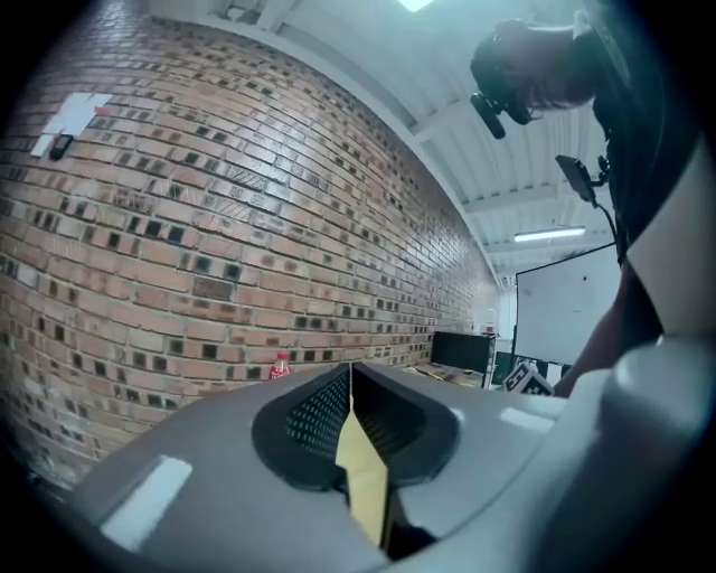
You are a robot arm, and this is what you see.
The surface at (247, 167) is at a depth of 43.2 cm.
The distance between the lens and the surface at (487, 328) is 146.7 cm.
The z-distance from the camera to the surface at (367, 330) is 74.3 cm.
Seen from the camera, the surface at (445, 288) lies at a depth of 135.6 cm.
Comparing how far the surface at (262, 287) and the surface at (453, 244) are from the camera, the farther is the surface at (453, 244).
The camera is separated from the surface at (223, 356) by 38.6 cm.
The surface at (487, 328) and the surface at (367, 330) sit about 153.1 cm from each other.
